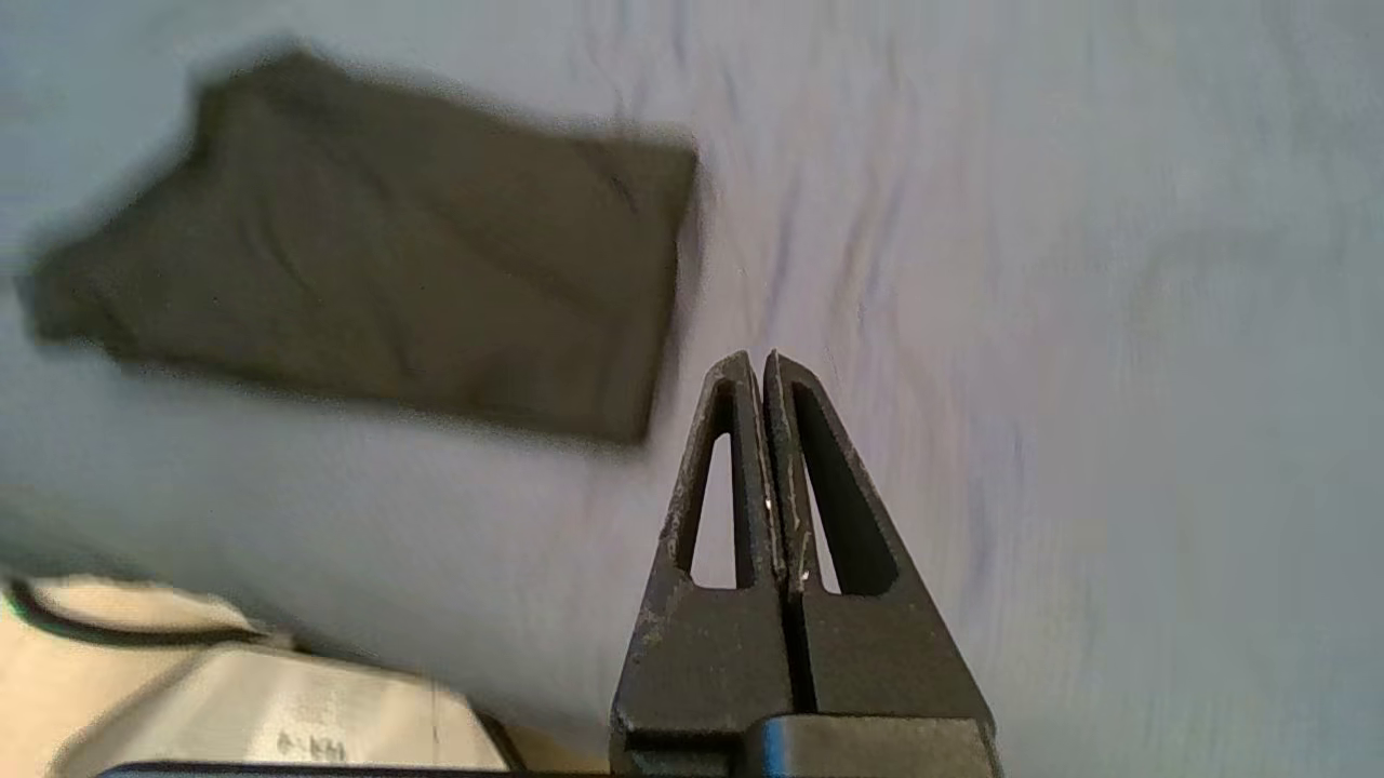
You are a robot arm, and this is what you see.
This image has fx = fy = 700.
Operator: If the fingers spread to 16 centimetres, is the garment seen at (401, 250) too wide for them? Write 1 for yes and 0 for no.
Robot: 1
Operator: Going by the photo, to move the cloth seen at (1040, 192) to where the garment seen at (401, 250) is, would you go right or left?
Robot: left
